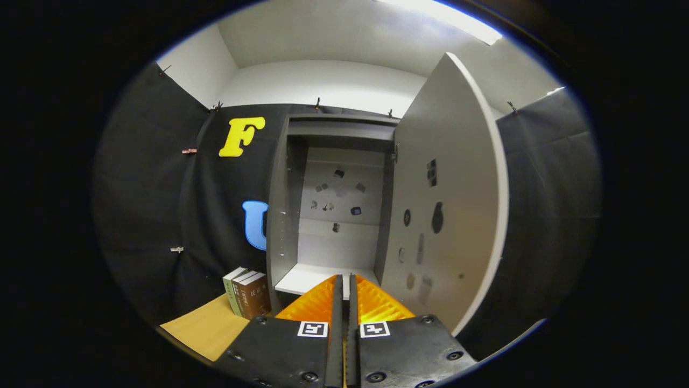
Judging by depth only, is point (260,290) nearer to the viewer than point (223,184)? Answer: Yes
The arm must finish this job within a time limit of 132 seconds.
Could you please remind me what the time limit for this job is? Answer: 132 seconds
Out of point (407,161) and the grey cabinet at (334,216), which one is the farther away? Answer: The grey cabinet at (334,216)
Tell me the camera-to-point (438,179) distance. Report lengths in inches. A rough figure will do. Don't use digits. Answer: Ten inches
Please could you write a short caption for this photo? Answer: Gripper facing an open grey cabinet
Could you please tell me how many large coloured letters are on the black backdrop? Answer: There are two large coloured letters on the backdrop.
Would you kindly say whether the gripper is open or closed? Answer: Closed, or very nearly so
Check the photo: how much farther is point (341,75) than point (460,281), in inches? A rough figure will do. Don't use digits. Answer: Thirty-four inches
